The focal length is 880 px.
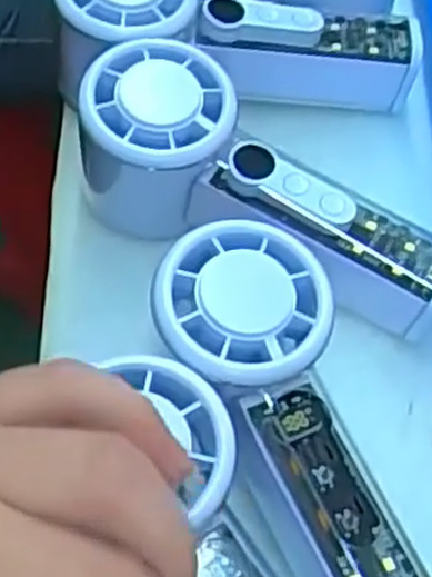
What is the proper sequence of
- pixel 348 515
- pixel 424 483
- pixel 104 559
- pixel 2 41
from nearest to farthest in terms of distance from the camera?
1. pixel 104 559
2. pixel 348 515
3. pixel 424 483
4. pixel 2 41

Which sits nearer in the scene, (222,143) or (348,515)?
(348,515)

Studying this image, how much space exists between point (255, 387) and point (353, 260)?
7.3 centimetres

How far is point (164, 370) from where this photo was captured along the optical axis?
10.31 inches

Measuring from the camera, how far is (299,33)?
363 mm

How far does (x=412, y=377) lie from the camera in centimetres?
33.4

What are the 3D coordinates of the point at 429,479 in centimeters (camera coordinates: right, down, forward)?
(7.5, 6.7, 31.2)

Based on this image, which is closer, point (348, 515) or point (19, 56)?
point (348, 515)

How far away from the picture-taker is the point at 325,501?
0.268 m

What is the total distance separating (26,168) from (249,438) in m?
0.685

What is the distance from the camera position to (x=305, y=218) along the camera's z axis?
12.49 inches

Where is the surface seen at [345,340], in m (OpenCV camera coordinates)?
(0.050, 0.020, 0.340)

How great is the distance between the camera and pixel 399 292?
12.46 inches

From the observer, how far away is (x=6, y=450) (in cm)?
20.9

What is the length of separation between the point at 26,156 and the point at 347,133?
55.6 centimetres

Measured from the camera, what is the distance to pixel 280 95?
1.267ft

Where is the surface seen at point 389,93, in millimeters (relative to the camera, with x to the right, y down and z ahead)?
(75, -84, 383)

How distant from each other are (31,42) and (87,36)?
426 mm

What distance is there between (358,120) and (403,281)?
0.361 feet

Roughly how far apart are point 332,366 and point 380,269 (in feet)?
0.141

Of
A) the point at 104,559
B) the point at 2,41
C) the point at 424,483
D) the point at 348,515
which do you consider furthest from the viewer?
the point at 2,41

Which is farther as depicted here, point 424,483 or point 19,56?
point 19,56

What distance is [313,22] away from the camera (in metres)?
0.363
